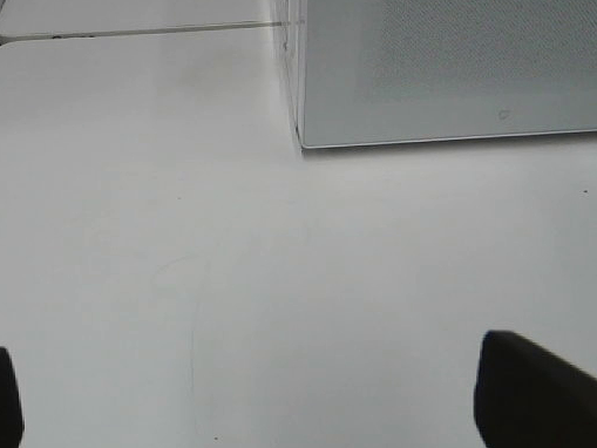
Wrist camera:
Still short of the microwave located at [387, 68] after the jaws advance 800 millimetres straight ahead?
a) Yes b) No
-> b)
Move the end effector until it points at the microwave — how far in each direction, sideways and vertical?
a) left: 116 millimetres, down: 42 millimetres b) right: 116 millimetres, up: 42 millimetres c) right: 116 millimetres, down: 42 millimetres d) left: 116 millimetres, up: 42 millimetres
-> b)
